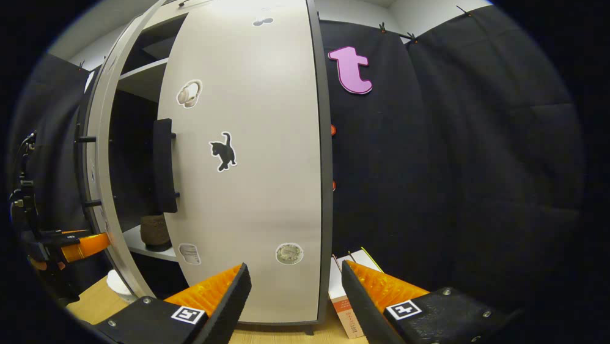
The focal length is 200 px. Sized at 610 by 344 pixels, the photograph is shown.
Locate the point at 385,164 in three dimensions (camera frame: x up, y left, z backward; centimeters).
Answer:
(3.8, -38.8, -88.4)

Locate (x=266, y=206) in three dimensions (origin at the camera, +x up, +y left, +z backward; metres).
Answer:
(-0.057, 0.056, -0.275)

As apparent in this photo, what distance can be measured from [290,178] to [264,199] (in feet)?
0.167

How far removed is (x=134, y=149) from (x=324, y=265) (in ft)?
2.165

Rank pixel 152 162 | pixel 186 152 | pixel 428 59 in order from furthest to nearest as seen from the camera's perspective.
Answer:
pixel 428 59 → pixel 152 162 → pixel 186 152

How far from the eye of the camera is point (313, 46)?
268 millimetres

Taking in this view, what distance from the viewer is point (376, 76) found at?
0.874 m

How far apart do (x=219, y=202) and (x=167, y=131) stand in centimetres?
13.8

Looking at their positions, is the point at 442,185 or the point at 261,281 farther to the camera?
the point at 442,185

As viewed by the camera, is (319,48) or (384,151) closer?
(319,48)

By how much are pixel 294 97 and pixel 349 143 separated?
0.637m

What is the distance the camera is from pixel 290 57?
26.1 cm

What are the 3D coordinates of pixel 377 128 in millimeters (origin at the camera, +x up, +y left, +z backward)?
(234, -352, -877)

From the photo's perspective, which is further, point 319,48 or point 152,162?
point 152,162

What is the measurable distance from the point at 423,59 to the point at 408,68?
12.8 cm

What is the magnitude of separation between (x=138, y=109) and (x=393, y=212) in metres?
1.194

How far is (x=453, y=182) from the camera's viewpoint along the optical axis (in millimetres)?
725

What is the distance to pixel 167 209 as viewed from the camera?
21.5 cm

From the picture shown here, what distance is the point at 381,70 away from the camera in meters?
0.877

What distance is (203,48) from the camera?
23.5cm

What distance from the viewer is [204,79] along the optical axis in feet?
0.795

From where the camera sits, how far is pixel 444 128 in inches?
29.95

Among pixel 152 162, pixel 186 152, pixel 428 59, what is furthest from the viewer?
pixel 428 59
